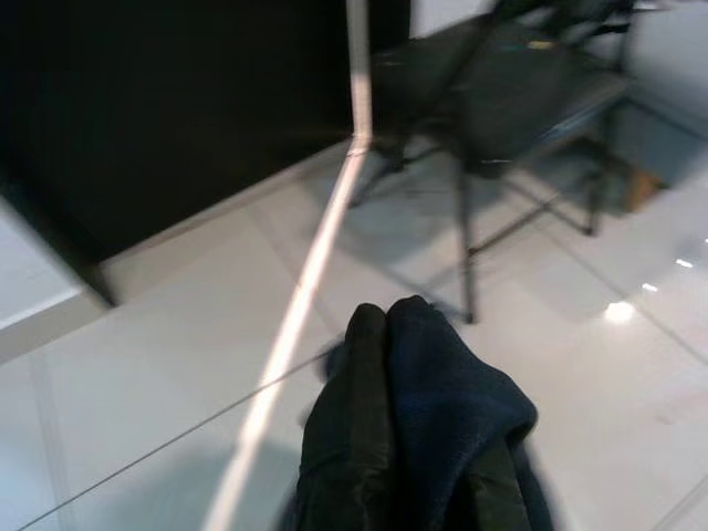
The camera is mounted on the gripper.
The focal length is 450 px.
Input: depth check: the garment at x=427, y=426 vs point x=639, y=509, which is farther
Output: point x=639, y=509
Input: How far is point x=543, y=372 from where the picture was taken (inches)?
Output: 33.7in
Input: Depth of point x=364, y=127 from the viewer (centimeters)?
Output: 121.5cm
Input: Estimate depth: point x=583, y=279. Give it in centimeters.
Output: 97.1cm
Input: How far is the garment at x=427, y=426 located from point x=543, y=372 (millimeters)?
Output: 881mm
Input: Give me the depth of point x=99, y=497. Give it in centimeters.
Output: 78.7cm
